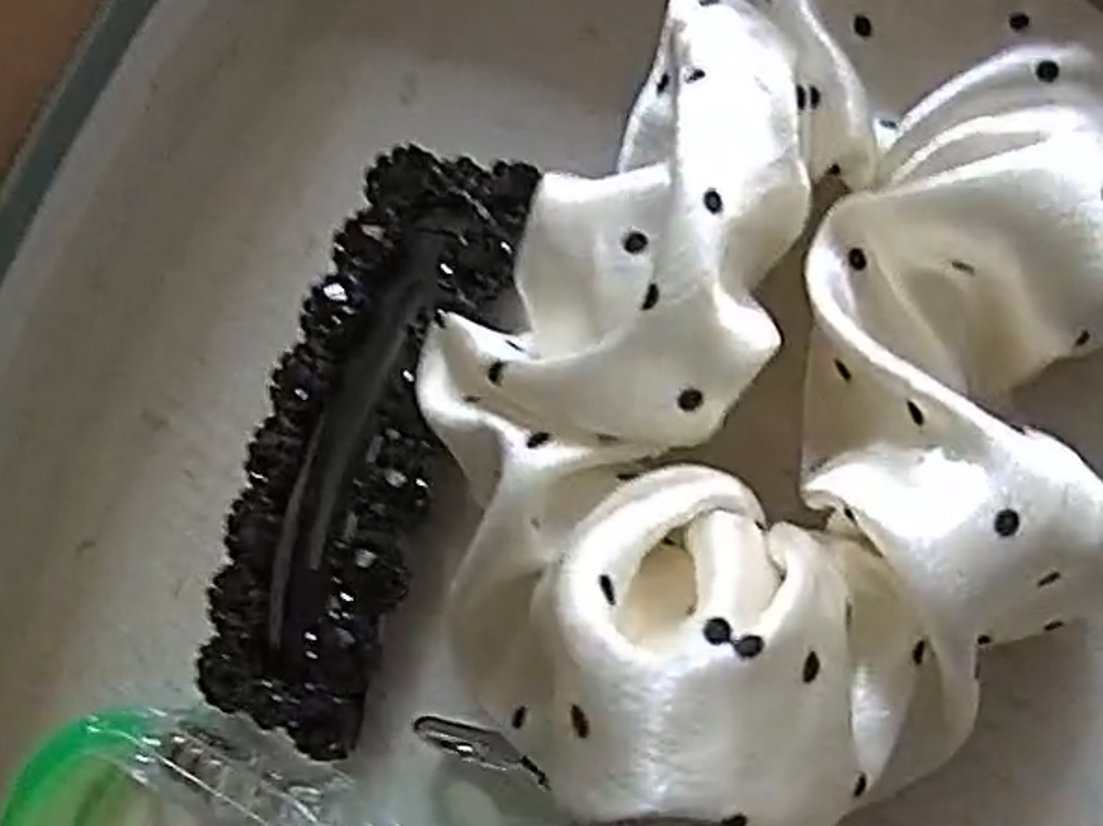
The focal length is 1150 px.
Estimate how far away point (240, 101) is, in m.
0.15
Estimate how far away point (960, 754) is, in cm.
12.4
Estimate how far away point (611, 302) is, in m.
0.10
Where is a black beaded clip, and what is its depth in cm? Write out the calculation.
Location: (339, 475)
Opposite edges: (259, 723), (446, 158)
Apparent span = √((446 − 259)² + (723 − 158)²) = 595 px
True span ≈ 7.8 cm
Distance = focal length × true span / apparent span = 1150 × 7.8 / 595 = 15.1 cm
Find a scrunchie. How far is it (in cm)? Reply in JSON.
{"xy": [681, 650], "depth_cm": 8.3}
